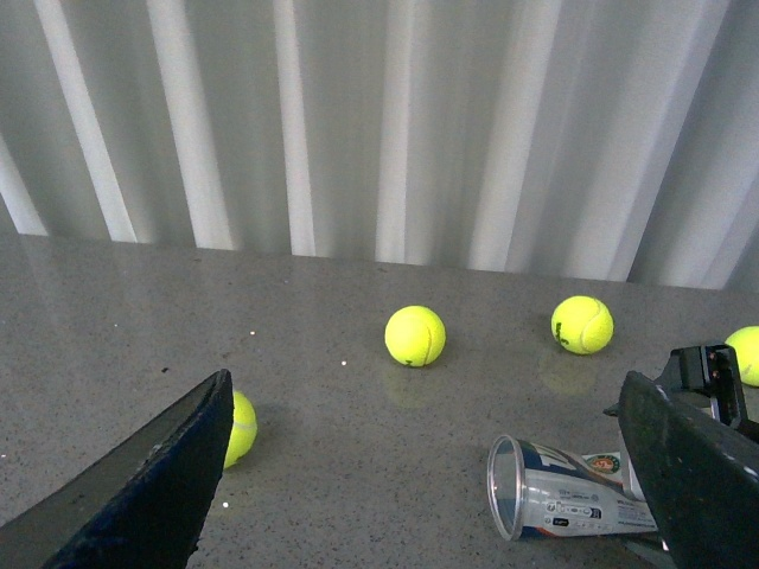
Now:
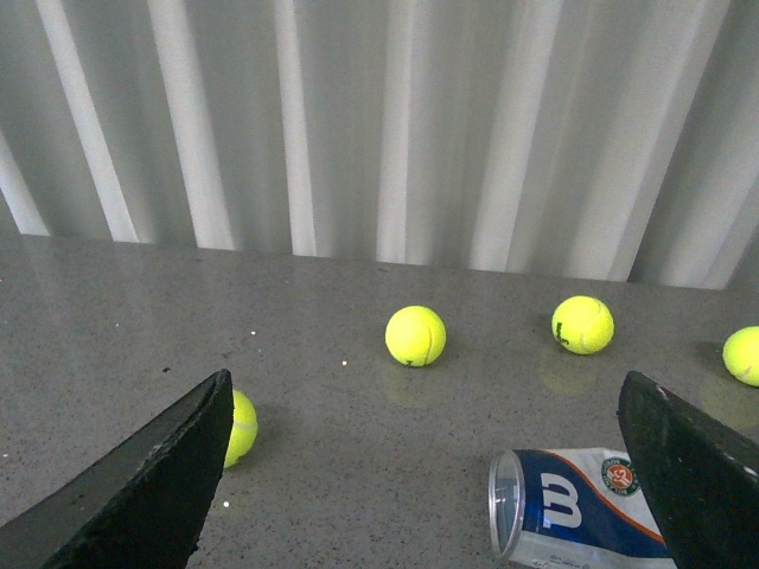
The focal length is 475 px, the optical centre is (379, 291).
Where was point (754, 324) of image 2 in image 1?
[753, 324]
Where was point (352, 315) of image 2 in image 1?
[352, 316]
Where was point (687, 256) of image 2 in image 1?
[686, 256]
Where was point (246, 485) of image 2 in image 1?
[245, 485]
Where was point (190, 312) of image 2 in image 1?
[189, 312]
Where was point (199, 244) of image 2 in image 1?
[198, 244]
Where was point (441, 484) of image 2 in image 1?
[441, 484]
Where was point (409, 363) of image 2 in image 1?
[409, 363]
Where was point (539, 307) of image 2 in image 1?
[538, 307]
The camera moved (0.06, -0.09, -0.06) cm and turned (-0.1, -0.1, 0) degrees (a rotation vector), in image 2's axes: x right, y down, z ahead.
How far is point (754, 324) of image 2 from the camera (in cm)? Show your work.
Same point in image 1: (753, 324)
Lens distortion: small
Corrected for the turn = (753, 324) rotated by (0.1, 0.1, 0) degrees = (754, 323)
Parallax in y = 323 − 324 = -1 px, too small to triangulate
Depth ≈ 65.7 cm
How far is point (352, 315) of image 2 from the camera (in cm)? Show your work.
Same point in image 1: (352, 316)
Lens distortion: small
Corrected for the turn = (352, 316) rotated by (0.1, 0.1, 0) degrees = (353, 315)
Parallax in x = 353 − 352 = 1 px, too small to triangulate
Depth ≈ 63.2 cm
